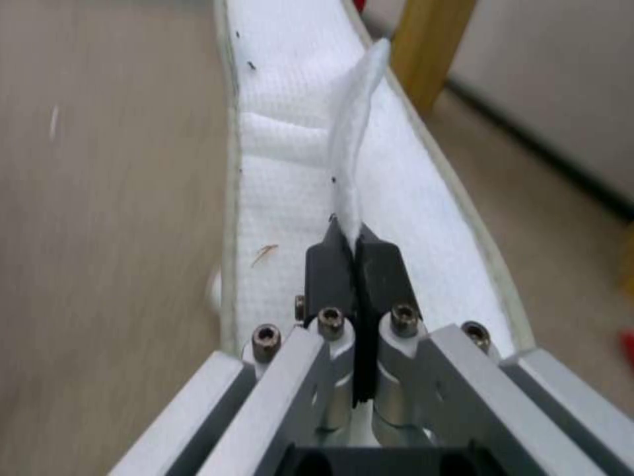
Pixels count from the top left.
If I'm looking through this camera, how far away is pixel x=60, y=254? Answer in mm. Answer: ~314 mm.
What's the range from the camera to pixel x=102, y=46? Answer in mm. Answer: ~544 mm.
Give me the direct distance from pixel x=548, y=59 to pixel x=47, y=427. Answer in mm. Answer: ~1454 mm.
Say the depth of pixel x=47, y=427. Answer in mm. Answer: ~236 mm.
What is the direct line distance between pixel x=102, y=46 and pixel x=126, y=65? Answer in mm. Answer: ~57 mm.
What's the camera depth reading for pixel x=544, y=63? Answer in mm. Answer: ~1119 mm.
Pixel x=548, y=59 and pixel x=126, y=65: which one is nearer to the camera? Answer: Pixel x=126, y=65.
